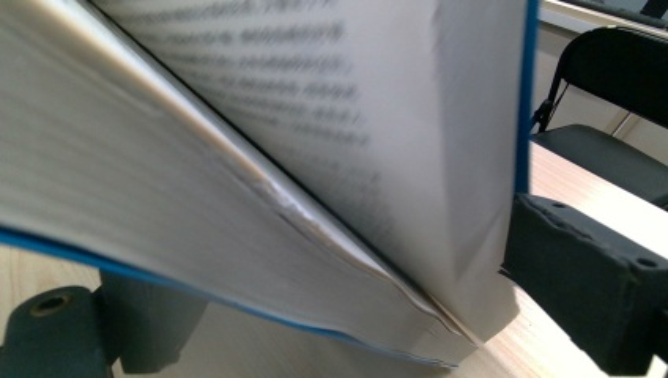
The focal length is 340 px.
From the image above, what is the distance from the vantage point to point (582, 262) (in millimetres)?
66

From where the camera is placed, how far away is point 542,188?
1.231ft

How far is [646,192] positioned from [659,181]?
109mm

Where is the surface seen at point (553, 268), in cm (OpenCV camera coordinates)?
(4.8, 1.7, 7.3)

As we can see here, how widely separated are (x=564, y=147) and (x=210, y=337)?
3.724ft

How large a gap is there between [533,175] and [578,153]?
776 mm

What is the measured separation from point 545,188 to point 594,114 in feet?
3.703

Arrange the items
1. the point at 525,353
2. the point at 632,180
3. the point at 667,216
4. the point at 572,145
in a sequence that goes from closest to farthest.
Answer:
the point at 525,353 < the point at 667,216 < the point at 632,180 < the point at 572,145

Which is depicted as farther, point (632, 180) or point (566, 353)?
point (632, 180)

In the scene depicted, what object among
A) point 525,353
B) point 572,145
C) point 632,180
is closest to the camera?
point 525,353

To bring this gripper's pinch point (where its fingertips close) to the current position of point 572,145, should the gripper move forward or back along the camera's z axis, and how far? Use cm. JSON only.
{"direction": "forward", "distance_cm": 91.7}

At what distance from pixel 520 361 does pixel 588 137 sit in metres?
1.164

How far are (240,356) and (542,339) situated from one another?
193mm

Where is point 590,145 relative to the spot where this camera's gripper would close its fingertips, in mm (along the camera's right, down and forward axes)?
(789, -146, 939)

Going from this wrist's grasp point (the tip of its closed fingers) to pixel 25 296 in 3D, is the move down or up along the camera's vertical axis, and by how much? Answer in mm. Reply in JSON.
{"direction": "down", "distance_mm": 50}

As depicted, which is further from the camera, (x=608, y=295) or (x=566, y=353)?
(x=566, y=353)

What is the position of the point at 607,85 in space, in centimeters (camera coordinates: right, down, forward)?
(71.9, -27.3, 88.7)

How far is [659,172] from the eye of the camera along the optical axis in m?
0.987

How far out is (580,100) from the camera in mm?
1233

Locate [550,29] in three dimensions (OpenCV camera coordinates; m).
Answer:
(0.835, -0.616, 1.298)

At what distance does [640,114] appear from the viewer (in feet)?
2.795

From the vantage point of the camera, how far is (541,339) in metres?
0.224

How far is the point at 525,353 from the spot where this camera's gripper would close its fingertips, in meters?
0.179

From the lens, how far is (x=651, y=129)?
43.32 inches

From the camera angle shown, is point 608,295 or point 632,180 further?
point 632,180

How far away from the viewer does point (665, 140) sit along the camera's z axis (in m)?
1.082

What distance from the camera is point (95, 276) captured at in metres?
0.203
